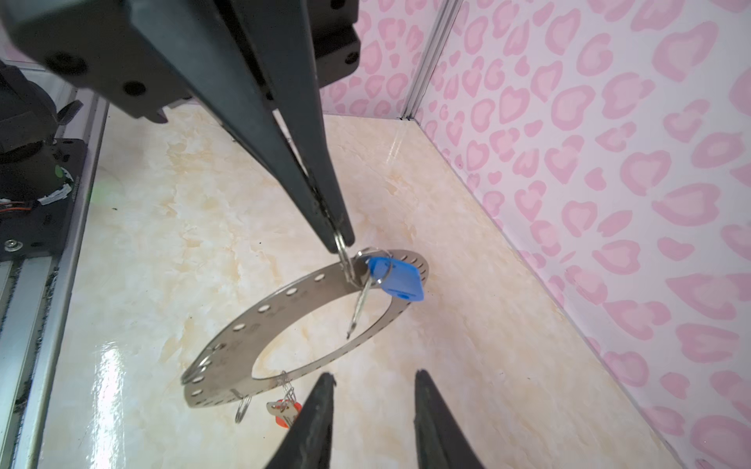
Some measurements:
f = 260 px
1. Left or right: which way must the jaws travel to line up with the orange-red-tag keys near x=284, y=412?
left
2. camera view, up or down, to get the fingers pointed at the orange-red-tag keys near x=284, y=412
down
